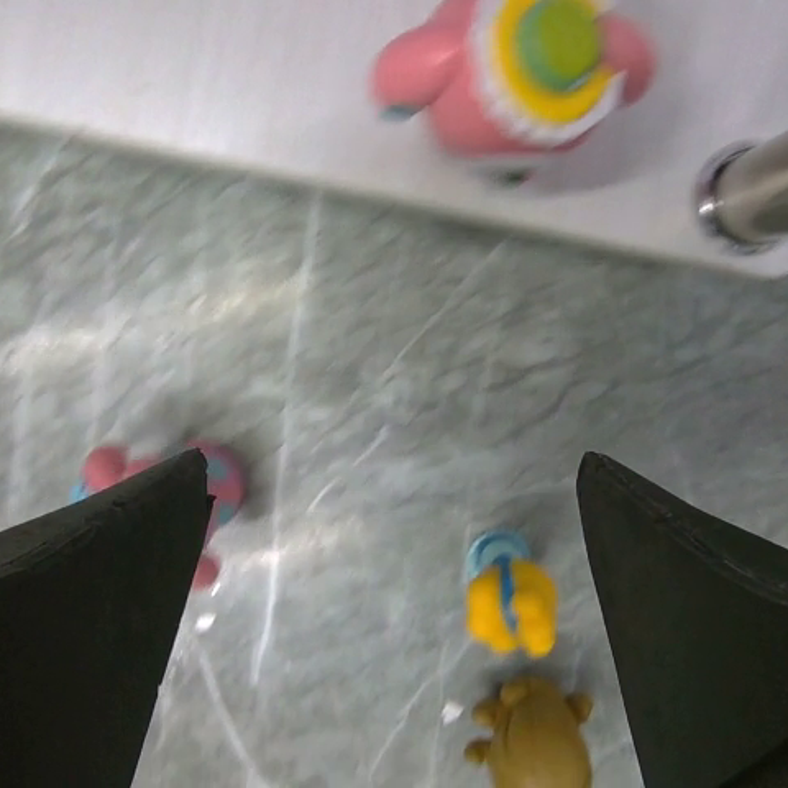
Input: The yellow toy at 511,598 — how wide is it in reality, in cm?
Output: 2.9 centimetres
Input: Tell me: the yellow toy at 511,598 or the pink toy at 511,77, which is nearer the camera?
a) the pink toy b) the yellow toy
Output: a
